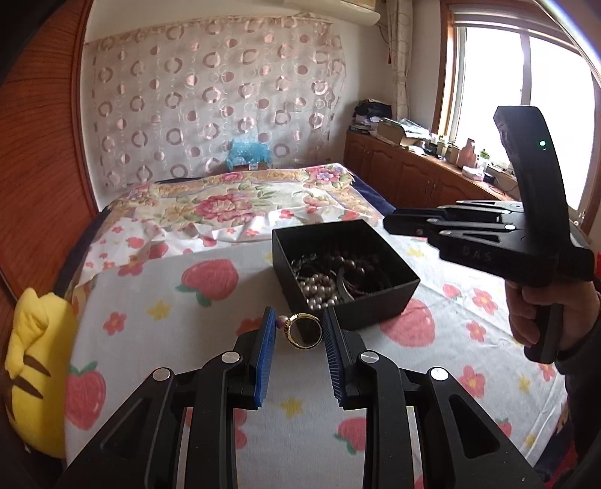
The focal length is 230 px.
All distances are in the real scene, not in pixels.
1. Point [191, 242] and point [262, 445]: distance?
around 0.672 metres
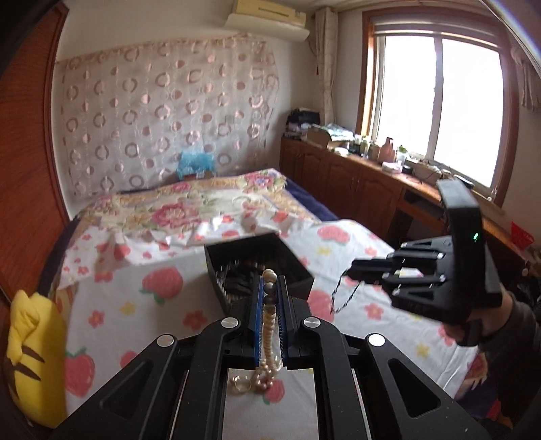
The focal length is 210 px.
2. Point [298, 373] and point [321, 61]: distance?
around 2.465 metres
